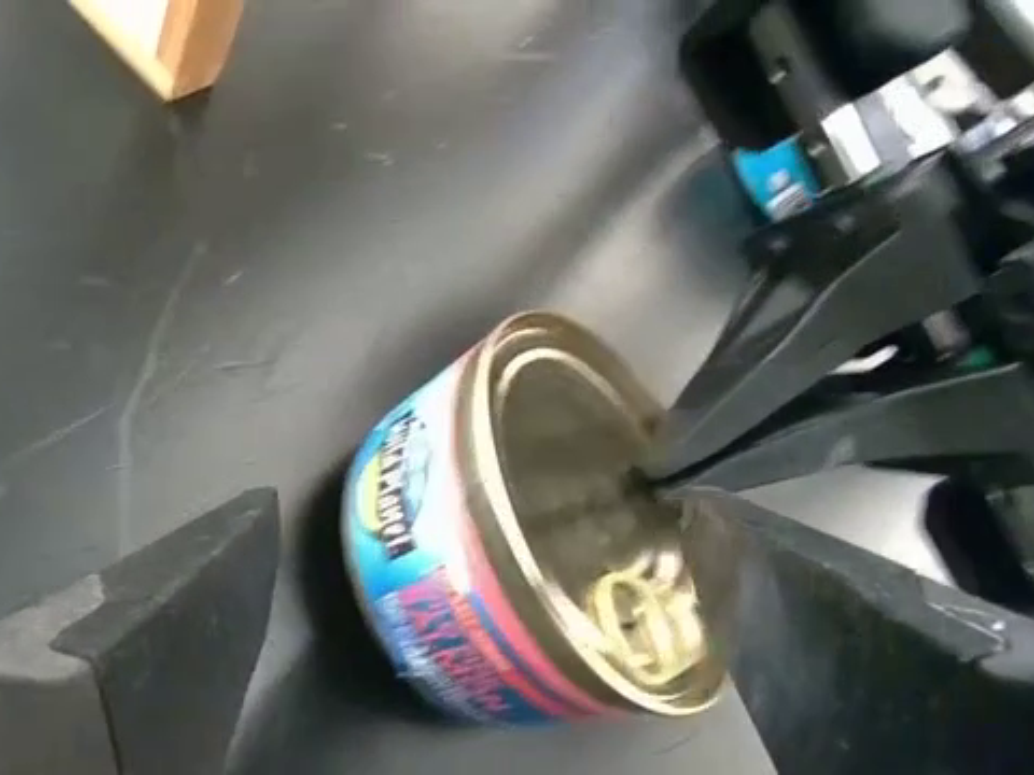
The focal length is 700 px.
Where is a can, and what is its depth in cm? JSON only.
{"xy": [513, 556], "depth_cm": 12.3}
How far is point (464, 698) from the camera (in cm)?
14.1
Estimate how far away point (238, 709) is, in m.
0.09
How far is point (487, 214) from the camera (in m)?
0.24
